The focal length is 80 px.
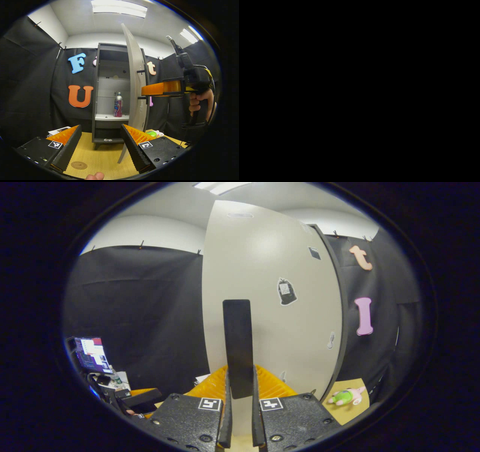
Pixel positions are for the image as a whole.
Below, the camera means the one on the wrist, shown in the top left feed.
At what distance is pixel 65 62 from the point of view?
896 mm

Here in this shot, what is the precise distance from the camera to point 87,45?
138.0 cm

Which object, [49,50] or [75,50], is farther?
[75,50]

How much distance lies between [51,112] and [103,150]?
809mm

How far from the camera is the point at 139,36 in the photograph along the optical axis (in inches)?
64.73

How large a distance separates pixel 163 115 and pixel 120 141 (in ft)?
3.137

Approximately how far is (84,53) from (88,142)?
1.307 metres

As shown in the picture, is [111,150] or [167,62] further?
[167,62]

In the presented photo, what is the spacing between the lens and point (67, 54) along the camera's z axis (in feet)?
3.007

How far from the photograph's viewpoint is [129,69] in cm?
88.1

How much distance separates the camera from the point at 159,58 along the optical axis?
140.1 cm

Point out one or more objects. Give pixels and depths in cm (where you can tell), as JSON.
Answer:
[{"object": "tall dark cabinet", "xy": [97, 87]}, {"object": "round brown coaster", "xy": [79, 165]}, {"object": "bottle", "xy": [118, 105], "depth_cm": 56.7}]

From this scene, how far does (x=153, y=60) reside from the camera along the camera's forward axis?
128.9 cm

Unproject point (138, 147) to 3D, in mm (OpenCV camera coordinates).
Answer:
(28, 77, 71)

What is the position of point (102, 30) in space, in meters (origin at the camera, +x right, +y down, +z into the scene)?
(-0.336, -1.755, 1.495)

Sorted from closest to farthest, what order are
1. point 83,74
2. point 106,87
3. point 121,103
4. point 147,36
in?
1. point 121,103
2. point 106,87
3. point 83,74
4. point 147,36

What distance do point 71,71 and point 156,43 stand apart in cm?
234.0

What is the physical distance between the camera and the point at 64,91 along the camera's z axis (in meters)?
0.819
